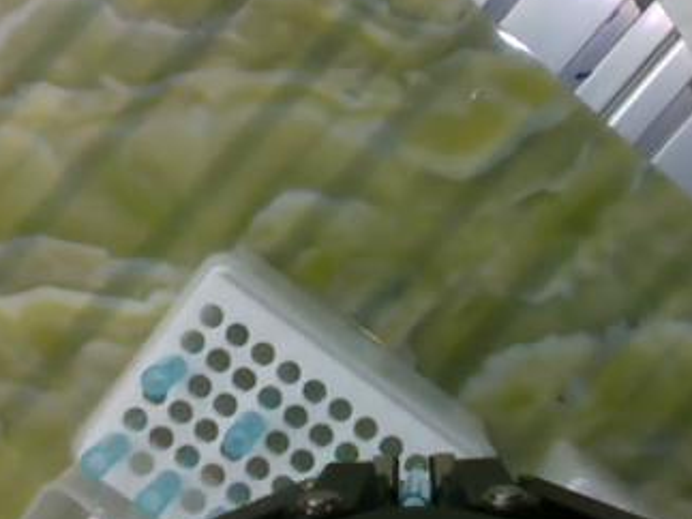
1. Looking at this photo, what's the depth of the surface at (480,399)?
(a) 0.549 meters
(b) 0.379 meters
b
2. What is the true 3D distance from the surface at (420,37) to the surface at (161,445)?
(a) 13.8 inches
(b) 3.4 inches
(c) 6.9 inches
c
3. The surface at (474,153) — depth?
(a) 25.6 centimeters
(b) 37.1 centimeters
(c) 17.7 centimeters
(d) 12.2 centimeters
b
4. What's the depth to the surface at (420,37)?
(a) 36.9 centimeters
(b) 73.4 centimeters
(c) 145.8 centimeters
a
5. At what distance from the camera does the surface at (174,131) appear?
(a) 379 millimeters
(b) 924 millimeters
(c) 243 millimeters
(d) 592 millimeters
a
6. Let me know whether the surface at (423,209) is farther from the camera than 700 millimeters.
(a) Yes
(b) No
b
